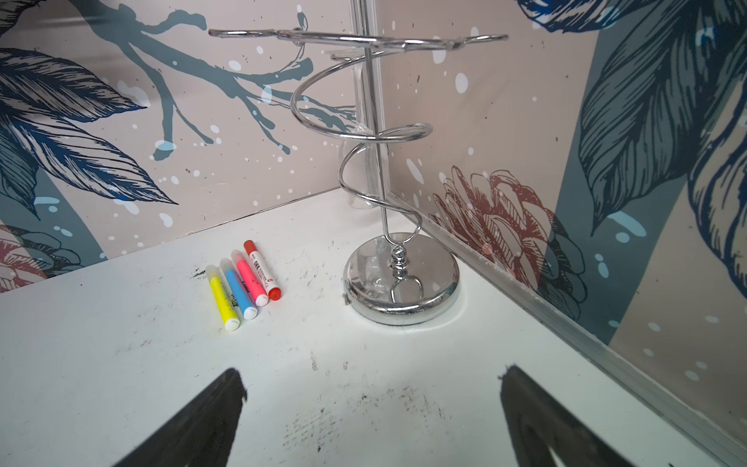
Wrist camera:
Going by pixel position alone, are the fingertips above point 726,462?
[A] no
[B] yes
B
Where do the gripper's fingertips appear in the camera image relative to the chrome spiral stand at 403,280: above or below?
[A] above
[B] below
B
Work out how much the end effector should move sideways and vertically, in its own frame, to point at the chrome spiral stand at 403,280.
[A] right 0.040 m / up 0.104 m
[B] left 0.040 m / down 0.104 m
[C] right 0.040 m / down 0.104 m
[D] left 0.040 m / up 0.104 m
C
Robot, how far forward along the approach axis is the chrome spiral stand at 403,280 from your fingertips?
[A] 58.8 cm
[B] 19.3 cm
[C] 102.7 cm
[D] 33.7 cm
B
